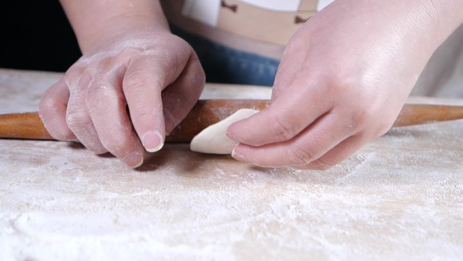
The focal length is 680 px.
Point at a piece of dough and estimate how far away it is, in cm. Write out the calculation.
Location: (219, 135)
Edges: (197, 151), (255, 110)
Size in the image = √((255 - 197)² + (151 - 110)²) = 71 px
Actual size ≈ 4.1 cm
Distance from the camera = focal length × actual size / size in the image = 680 × 4.1 / 71 = 39.3 cm
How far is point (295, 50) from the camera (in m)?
0.342
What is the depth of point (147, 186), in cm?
35.3
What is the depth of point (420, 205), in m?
0.345
